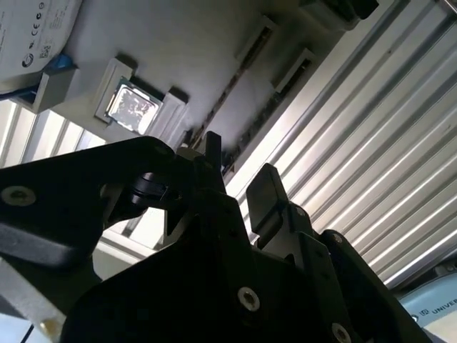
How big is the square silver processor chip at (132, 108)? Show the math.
Real size ~ 3.5 cm
Edges: (113, 98), (153, 119)
Apparent size = sqrt((153 - 113)**2 + (119 - 98)**2) = 45 px
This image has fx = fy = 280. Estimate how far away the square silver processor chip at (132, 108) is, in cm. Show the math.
Depth = focal length * real size / apparent size = 280 * 3.5 / 45 = 21.8 cm
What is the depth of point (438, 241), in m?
0.31
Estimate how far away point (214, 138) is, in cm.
13.9
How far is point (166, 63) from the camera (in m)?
0.22
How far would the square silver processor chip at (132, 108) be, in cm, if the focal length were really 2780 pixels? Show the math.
Depth = focal length * real size / apparent size = 2780 * 3.5 / 45 = 216.2 cm
